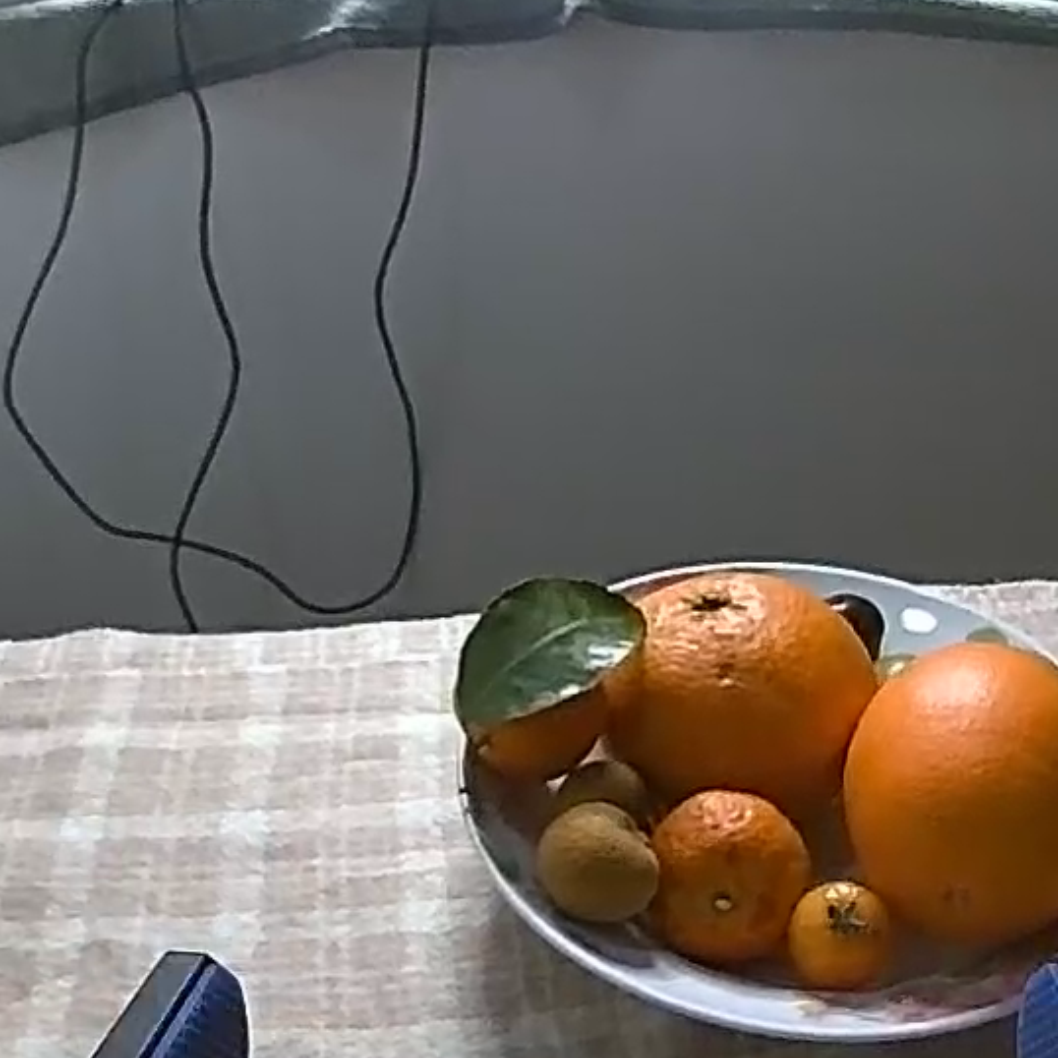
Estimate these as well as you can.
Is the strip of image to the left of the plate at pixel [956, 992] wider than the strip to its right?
Yes.

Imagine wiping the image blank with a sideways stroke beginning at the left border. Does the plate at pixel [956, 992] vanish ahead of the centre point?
No.

